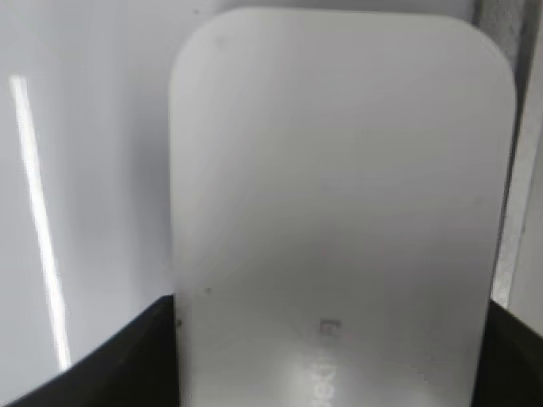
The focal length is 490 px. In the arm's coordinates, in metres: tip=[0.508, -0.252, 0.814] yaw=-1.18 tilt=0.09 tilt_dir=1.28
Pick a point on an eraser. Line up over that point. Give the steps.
Eraser: pixel (335, 251)
Spot straight below the gripper: (317, 324)
Error right in the image ≈ 0.005 m
Error up in the image ≈ 0.027 m
Image right, in the arm's axes = (cos(yaw), sin(yaw)) = (cos(-1.18), sin(-1.18)) = (0.381, -0.925)
Image up, in the arm's axes = (-sin(yaw), cos(yaw)) = (0.925, 0.381)
Move = error right × image right + error up × image up = 0.005 × (0.381, -0.925) + 0.027 × (0.925, 0.381) = (0.027, 0.006) m
Goal = tip + move = (0.508, -0.252) + (0.027, 0.006) = (0.535, -0.246) m
Distance to move = √(0.027² + 0.006²) = 0.028 m
Lined up before moving (within 0.02 m)? 0.028 ≥ 0.02, so no
